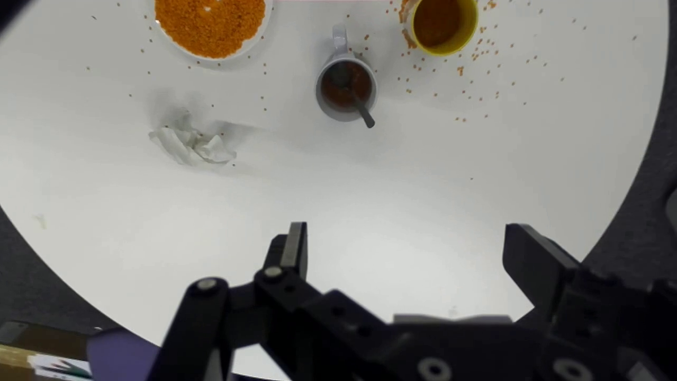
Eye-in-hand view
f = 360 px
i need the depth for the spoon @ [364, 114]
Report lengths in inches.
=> 19.9 in.
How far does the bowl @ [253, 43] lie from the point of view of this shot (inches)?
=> 21.6 in.
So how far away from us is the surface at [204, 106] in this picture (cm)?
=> 60.6 cm.
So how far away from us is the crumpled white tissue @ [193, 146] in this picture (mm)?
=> 621 mm.
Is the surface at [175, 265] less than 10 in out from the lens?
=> No.
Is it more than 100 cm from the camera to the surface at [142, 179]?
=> No.
